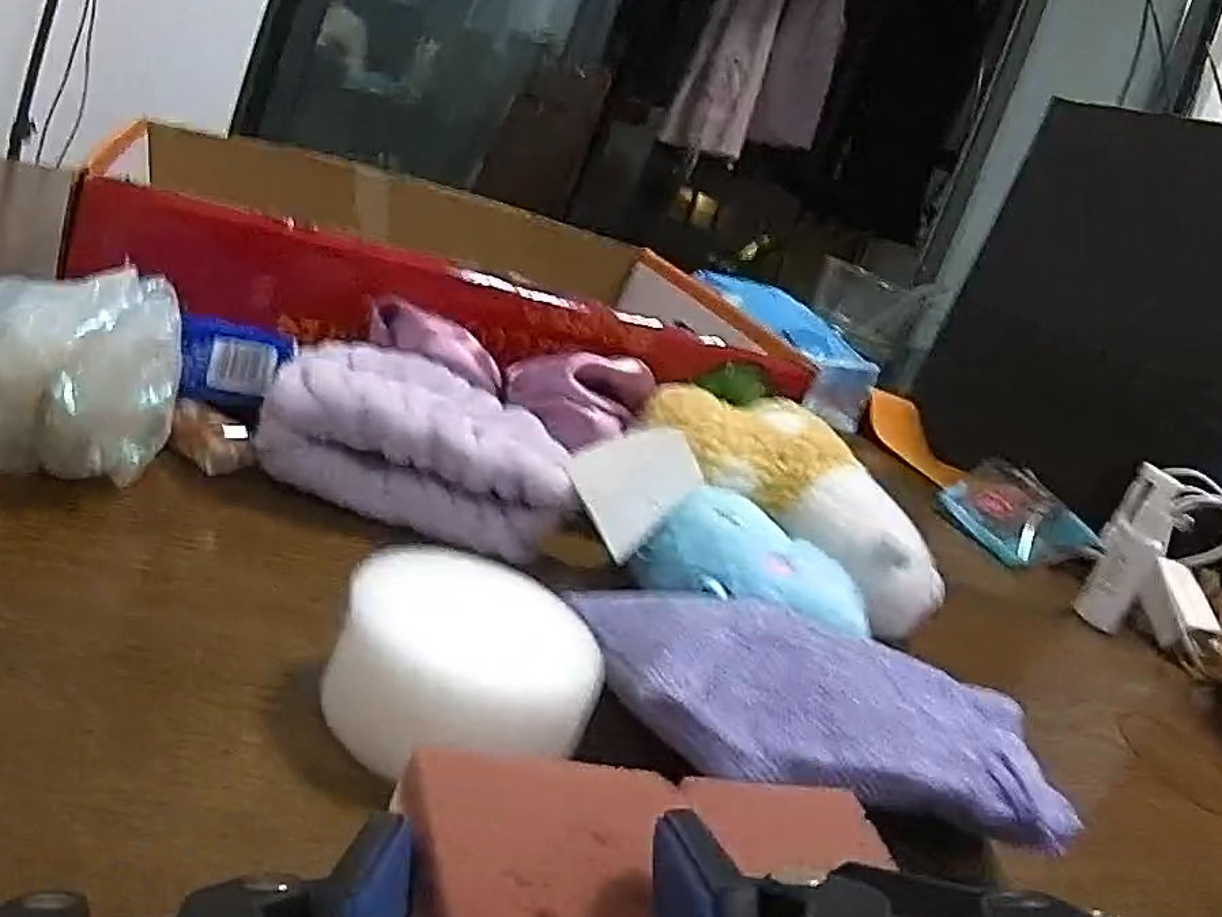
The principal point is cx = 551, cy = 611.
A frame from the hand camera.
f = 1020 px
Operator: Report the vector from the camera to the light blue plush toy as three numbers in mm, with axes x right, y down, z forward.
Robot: (52, -15, 306)
